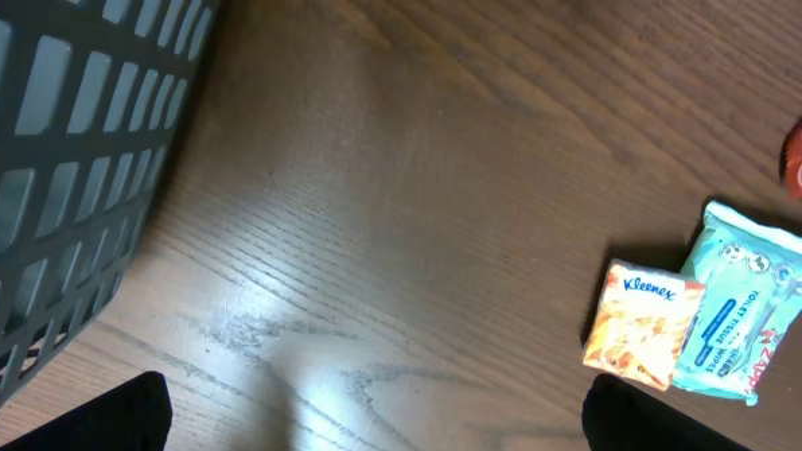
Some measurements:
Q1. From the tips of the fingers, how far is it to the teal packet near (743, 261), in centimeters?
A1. 30.7

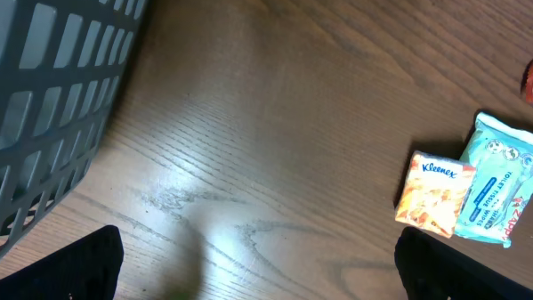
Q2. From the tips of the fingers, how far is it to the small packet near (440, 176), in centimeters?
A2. 25.8

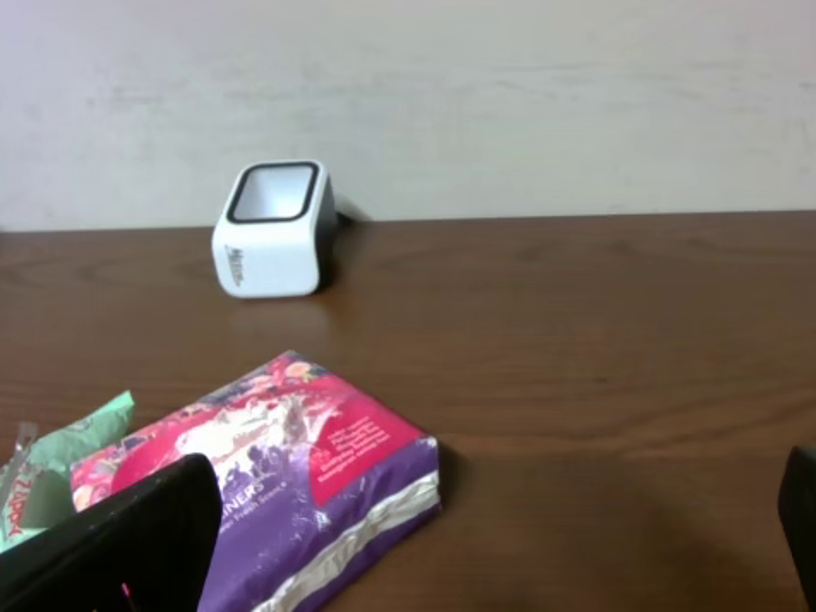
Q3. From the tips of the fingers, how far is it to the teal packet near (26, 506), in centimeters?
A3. 26.4

